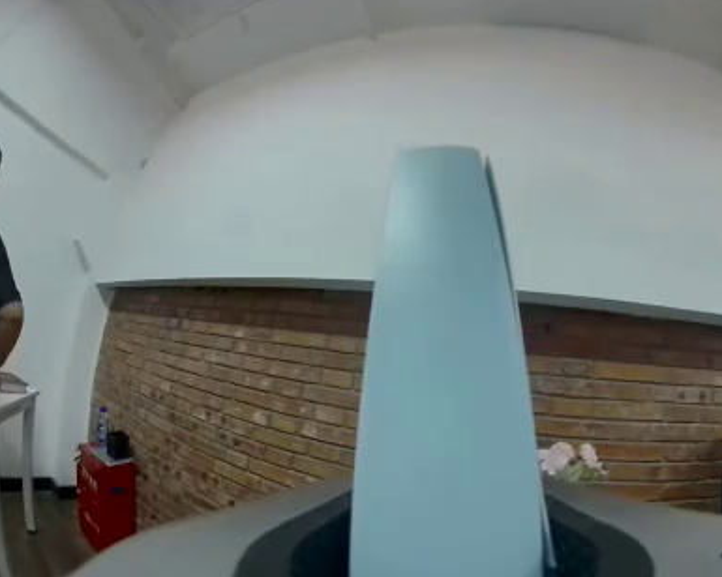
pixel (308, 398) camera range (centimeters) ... 89.5
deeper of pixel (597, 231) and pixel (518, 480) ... pixel (597, 231)
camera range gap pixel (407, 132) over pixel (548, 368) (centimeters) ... 36.9
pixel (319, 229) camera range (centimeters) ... 96.2
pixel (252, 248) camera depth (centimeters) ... 105.7
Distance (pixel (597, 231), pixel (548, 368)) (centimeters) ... 42.1
